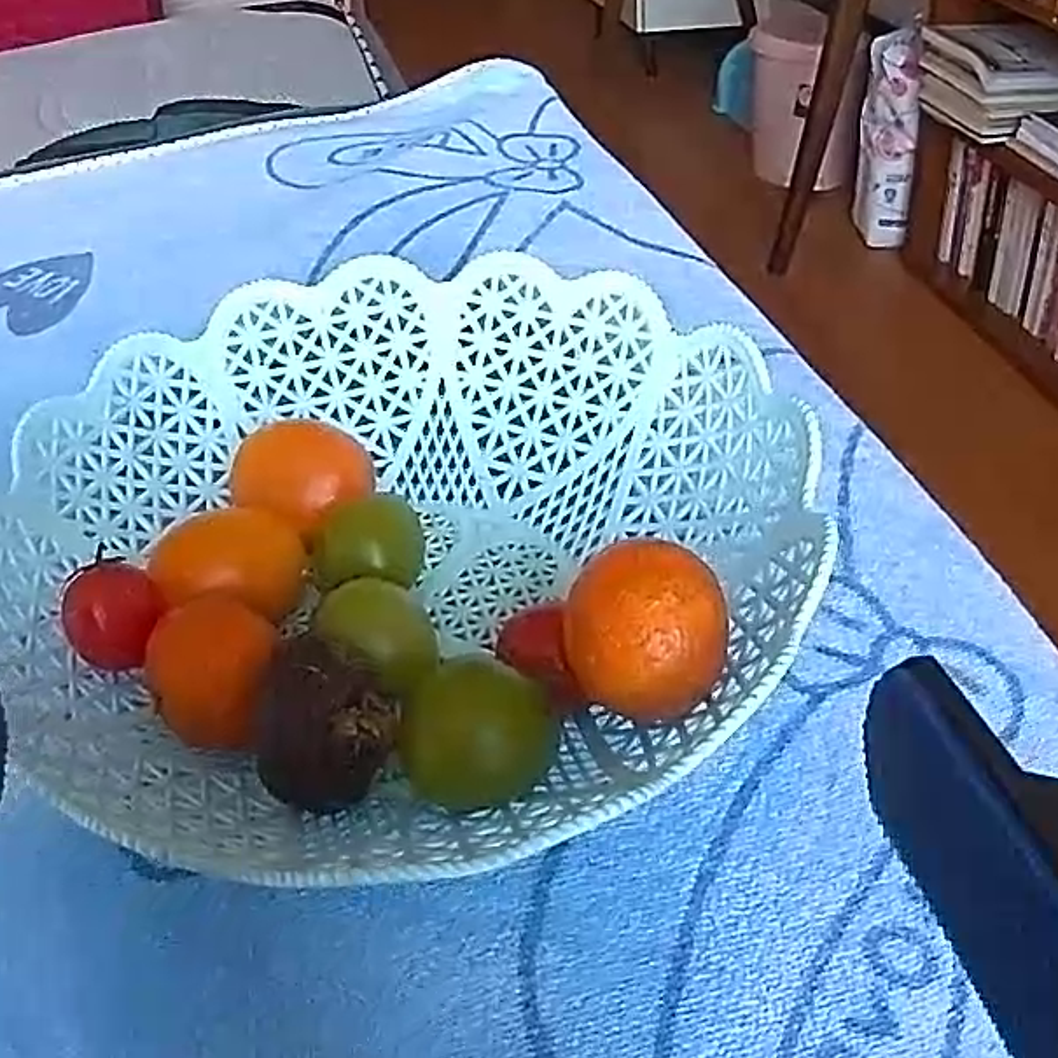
From the camera's view, is it untrue that the green fruit located at [478, 730] is not to the left of the small red tomato located at [109, 612]? Answer: no
If a sheet were pulled sideways across the picture so it covered the larger orange located at [649, 605] before the small red tomato located at [109, 612], which side would it come from, right or left? Answer: right
Numbering them 1 and 2 from the left in this photo, which gets number 1, the larger orange located at [649, 605] or the green fruit located at [478, 730]? Answer: the green fruit
